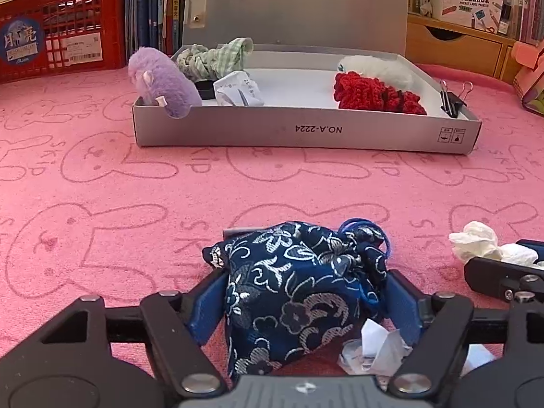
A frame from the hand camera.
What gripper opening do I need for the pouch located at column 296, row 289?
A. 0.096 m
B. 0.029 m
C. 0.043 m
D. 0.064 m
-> D. 0.064 m
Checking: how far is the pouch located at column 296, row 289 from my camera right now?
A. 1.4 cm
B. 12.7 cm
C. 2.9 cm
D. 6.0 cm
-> B. 12.7 cm
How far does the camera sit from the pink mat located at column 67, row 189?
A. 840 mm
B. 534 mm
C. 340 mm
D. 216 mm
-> D. 216 mm
